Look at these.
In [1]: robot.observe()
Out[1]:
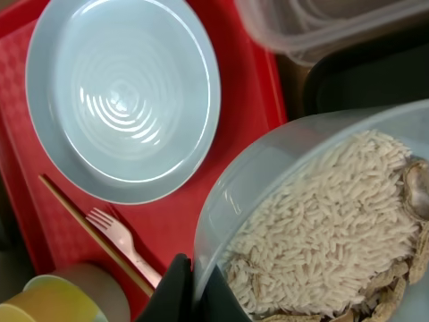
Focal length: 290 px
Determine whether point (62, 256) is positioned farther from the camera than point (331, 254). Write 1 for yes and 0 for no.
1

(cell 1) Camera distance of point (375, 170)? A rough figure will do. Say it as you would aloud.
One hundred nine millimetres.

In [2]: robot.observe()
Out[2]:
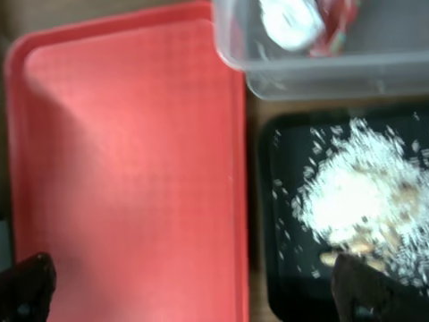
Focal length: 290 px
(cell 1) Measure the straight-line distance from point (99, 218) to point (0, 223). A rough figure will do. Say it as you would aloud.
One hundred forty-six millimetres.

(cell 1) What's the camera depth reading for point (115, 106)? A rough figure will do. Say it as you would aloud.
Two hundred fifty millimetres.

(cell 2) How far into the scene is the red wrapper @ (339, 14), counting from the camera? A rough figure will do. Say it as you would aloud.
Two hundred fifty millimetres.

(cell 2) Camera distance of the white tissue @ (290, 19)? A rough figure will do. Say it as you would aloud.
Two hundred forty-seven millimetres.

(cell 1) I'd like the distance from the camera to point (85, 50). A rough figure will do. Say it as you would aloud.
Two hundred forty-five millimetres.

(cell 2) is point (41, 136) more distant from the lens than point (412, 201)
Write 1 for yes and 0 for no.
1

